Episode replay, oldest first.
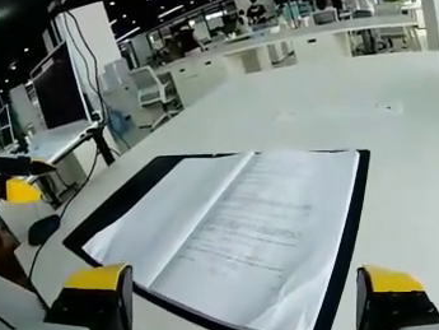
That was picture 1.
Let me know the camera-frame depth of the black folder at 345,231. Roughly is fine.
Approx. 263 millimetres.
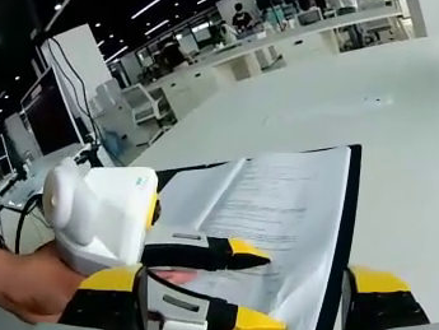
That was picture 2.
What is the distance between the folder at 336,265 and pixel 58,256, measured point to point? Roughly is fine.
Approx. 237 millimetres.
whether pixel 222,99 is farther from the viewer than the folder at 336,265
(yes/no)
Yes.
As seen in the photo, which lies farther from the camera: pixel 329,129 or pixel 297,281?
Pixel 329,129.
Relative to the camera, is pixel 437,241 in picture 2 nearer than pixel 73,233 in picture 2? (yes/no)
No.
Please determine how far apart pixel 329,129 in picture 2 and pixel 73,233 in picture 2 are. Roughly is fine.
Approx. 446 millimetres.
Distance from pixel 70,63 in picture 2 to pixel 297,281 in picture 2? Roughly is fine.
Approx. 4978 millimetres.
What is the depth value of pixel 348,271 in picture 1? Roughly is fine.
Approx. 221 millimetres.
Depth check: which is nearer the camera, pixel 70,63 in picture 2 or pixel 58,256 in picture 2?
Pixel 58,256 in picture 2.
